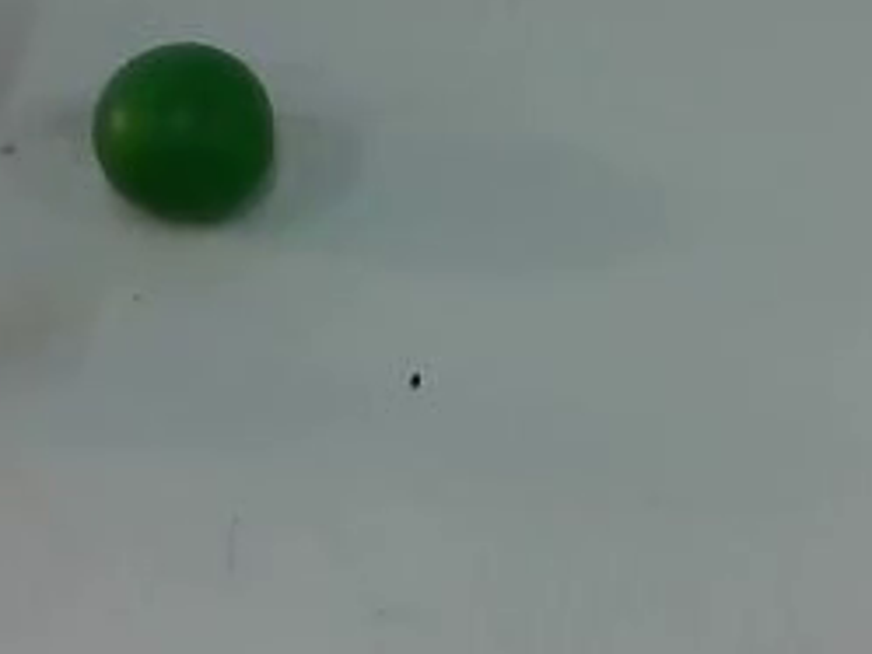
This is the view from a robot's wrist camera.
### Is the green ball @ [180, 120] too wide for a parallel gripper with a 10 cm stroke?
No

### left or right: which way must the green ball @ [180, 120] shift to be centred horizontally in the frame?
Right

